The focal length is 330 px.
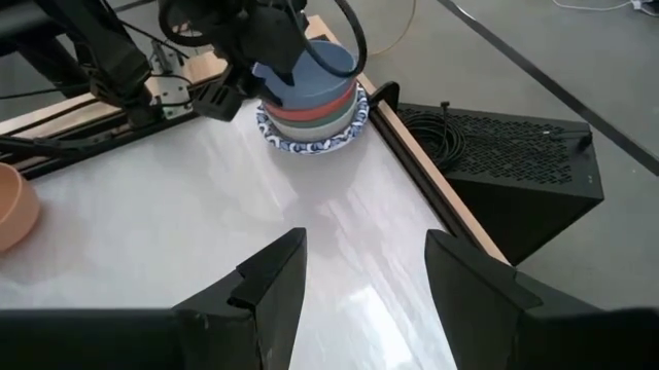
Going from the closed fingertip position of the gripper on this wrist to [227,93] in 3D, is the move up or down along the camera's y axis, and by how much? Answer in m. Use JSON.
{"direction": "up", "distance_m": 0.125}

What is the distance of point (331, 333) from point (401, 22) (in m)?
2.063

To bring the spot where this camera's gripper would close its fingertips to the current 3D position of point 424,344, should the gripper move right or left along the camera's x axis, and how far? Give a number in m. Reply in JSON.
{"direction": "right", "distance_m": 0.102}

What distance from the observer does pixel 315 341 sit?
1.356ft

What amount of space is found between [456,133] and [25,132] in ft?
3.042

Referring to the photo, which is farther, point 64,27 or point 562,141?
point 562,141

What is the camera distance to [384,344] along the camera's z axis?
1.335 feet

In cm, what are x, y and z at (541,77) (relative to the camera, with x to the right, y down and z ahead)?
(110.2, -58.0, 174.2)

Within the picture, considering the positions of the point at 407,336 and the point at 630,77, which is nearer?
the point at 407,336

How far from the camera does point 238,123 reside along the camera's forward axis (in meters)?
0.609

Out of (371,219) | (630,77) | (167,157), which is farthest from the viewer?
(630,77)

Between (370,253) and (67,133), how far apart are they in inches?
22.92

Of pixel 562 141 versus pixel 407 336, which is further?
pixel 562 141

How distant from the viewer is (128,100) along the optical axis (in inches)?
21.65

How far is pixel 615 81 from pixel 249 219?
6.793 ft

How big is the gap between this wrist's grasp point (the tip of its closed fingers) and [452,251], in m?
0.031

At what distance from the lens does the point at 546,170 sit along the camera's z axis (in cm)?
81.8

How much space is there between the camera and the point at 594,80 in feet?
5.618

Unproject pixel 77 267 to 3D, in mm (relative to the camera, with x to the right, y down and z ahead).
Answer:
(-372, 118, 479)

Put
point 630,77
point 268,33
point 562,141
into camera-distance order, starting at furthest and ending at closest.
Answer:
point 630,77, point 562,141, point 268,33

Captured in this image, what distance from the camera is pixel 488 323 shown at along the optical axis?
0.069 meters

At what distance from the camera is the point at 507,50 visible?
73.35 inches

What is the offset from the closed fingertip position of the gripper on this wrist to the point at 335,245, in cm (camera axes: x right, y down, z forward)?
(-0.7, 6.5, 36.9)

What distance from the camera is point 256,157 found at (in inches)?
22.32

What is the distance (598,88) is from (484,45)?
617 millimetres

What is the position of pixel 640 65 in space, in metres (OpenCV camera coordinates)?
(1.632, -0.646, 1.746)

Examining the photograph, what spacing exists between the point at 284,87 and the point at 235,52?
0.103 m
